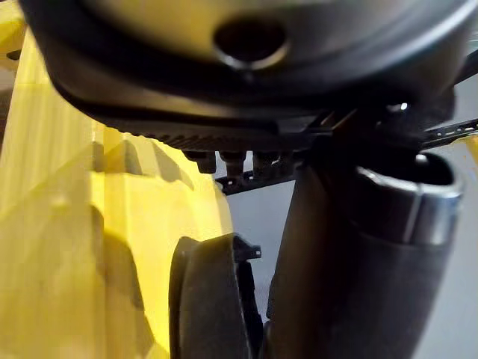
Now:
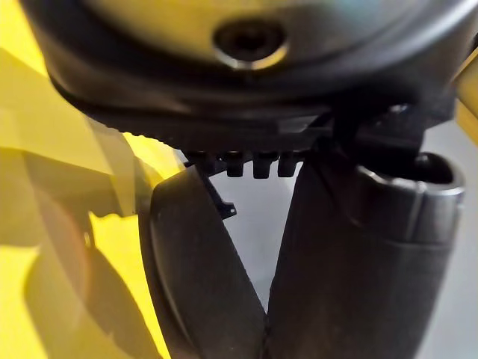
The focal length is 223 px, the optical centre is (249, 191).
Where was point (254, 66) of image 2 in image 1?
moved
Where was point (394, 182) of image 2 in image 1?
on the gripper
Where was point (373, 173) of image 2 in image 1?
on the gripper
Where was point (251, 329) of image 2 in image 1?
out of view
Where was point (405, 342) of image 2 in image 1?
on the gripper
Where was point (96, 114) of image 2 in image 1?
on the gripper
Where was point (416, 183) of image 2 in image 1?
on the gripper
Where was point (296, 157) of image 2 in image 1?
on the gripper
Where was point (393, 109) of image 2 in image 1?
on the gripper
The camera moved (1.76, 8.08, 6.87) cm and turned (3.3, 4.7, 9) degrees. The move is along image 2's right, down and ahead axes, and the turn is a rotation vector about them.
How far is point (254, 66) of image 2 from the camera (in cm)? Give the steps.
Match in image 1: it moved, so can't triangulate
Estimated depth ≈ 4.6 cm
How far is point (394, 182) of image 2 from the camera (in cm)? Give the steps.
Match in image 1: it moves with the camera, so can't triangulate
Estimated depth ≈ 4.6 cm
